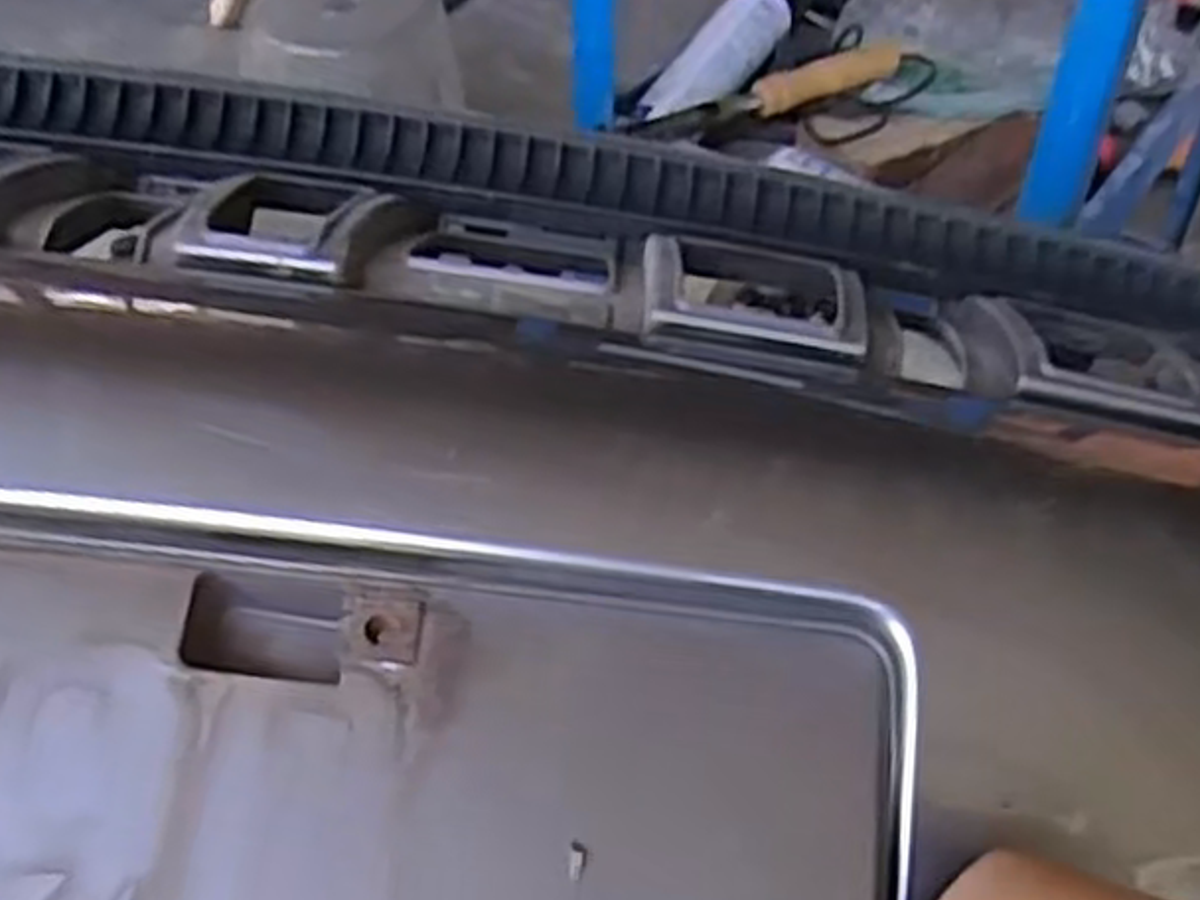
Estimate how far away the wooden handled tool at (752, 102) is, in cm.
96.9
